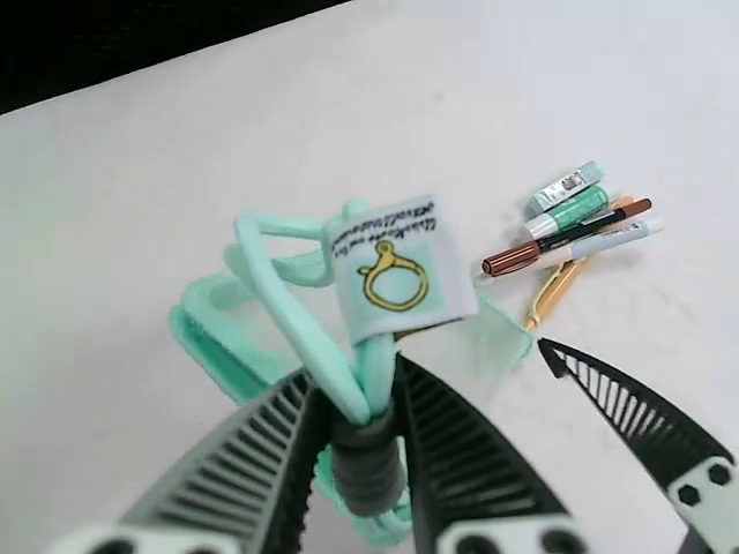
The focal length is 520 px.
### What depth does the camera see the paper tag at?
a: 6.5 cm
b: 3.6 cm
c: 11.6 cm
c

### Do you know how wide the paper tag is?
a: 6.2 cm
b: 2.9 cm
b

